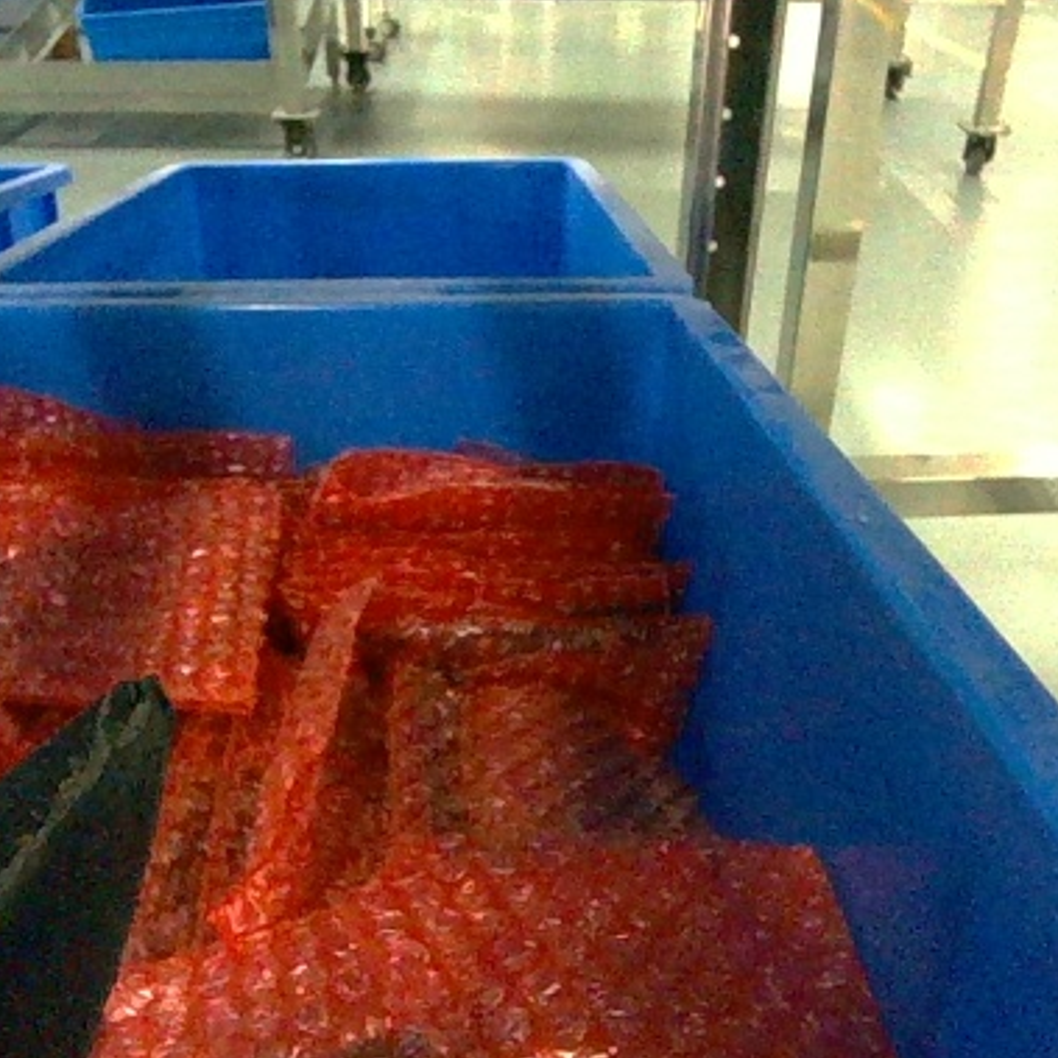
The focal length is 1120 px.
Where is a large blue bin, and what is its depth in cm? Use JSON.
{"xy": [224, 227], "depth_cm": 93.1}
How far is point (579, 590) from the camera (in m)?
0.40
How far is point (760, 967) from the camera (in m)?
0.24
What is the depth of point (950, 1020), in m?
0.20
